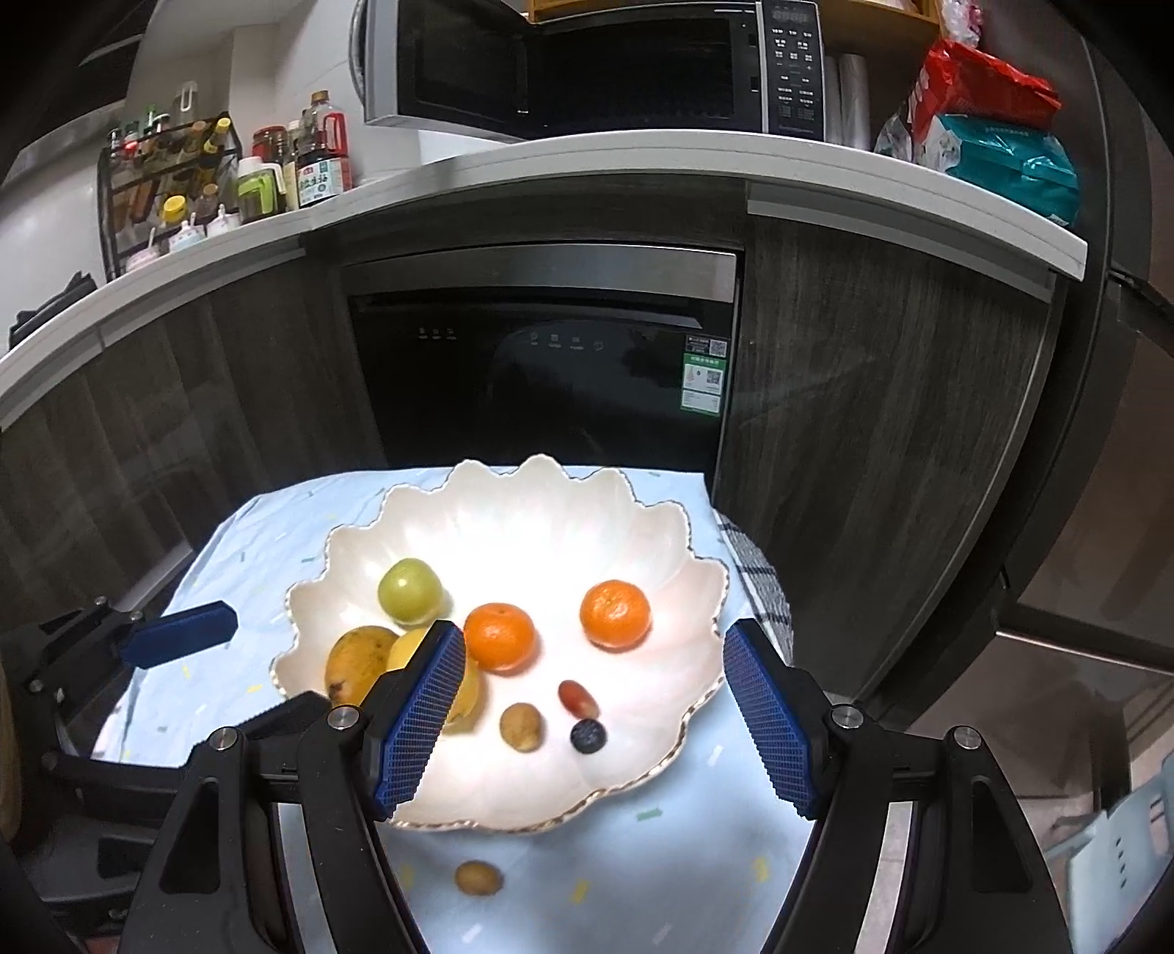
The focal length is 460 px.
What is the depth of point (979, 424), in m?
0.32
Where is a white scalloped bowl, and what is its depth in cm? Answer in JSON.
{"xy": [527, 538], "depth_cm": 35.8}
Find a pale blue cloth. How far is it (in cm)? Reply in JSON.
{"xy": [687, 862], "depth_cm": 18.0}
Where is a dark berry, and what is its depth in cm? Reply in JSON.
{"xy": [588, 737], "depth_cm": 23.0}
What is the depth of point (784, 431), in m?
0.44
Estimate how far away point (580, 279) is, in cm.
43.7
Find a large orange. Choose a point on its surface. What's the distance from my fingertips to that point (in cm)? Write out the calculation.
Where the fingertips would meet: pixel (598, 630), depth ~ 12.9 cm
Large orange: pixel (613, 614), depth ~ 27.6 cm
Ahead = object depth - fingertip depth = 27.6 - 12.9 = 14.7 cm
Right of the fingertips ~ 1.1 cm
Down from the fingertips ~ 3.1 cm
Distance = sqrt(ahead**2 + right**2 + down**2) = sqrt(14.7**2 + 1.1**2 + 3.1**2) = 15.1 cm
